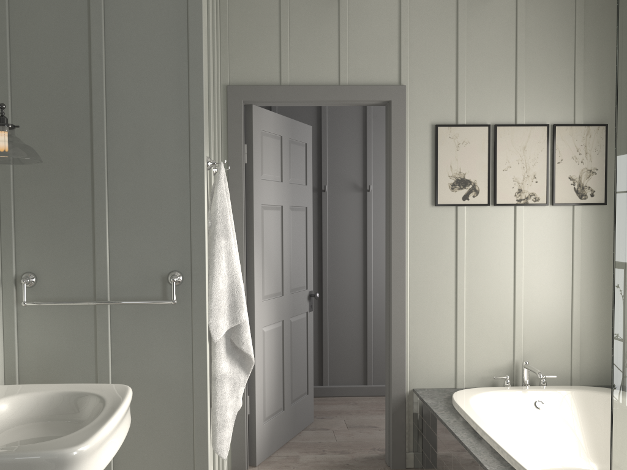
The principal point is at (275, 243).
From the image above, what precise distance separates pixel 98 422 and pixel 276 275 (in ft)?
6.50

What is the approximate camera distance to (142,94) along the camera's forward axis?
201 cm

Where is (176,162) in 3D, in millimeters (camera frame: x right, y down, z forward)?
(-370, -303, 2026)

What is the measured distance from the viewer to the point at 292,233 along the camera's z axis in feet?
11.6

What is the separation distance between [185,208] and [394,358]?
65.6 inches

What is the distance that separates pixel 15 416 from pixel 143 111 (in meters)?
1.13

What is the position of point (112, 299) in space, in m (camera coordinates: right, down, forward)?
(-0.61, 0.21, 2.04)

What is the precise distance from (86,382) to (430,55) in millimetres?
2466

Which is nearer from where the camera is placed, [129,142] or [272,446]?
[129,142]

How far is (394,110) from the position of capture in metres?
3.04

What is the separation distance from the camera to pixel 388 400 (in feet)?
10.3

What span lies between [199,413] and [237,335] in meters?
0.34

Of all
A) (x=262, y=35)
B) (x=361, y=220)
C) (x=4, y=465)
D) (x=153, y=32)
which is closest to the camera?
(x=4, y=465)

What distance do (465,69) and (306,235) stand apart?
1.44 m

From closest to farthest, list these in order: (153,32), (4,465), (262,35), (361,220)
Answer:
(4,465)
(153,32)
(262,35)
(361,220)

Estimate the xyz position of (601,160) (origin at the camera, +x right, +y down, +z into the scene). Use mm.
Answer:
(1864, -477, 3093)

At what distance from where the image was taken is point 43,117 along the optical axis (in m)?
2.01

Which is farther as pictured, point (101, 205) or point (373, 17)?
point (373, 17)

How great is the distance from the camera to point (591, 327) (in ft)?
10.3

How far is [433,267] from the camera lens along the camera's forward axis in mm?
3103

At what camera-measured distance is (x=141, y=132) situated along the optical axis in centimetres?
202

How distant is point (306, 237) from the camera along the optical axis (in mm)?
3746

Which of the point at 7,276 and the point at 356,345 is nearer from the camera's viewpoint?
the point at 7,276
